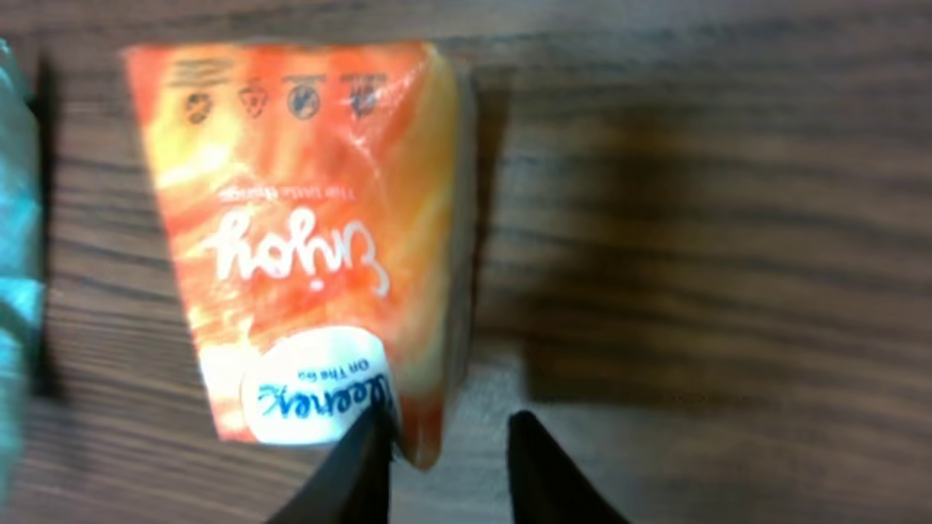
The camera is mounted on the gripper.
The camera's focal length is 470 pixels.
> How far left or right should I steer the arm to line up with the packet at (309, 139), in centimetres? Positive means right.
-2.3
